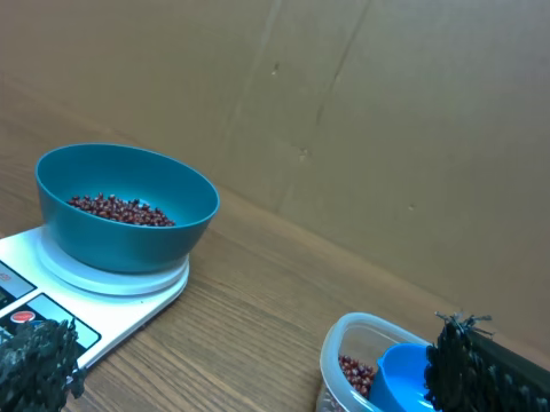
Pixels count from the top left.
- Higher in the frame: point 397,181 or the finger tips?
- point 397,181
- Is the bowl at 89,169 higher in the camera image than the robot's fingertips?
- yes
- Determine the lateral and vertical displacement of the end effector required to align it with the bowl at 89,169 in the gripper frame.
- left by 18.4 cm / down by 6.1 cm
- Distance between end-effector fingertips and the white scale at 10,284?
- 28.9 cm
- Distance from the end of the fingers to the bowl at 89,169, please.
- 36.2 cm
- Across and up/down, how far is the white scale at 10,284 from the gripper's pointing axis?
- left by 20.3 cm / down by 11.3 cm
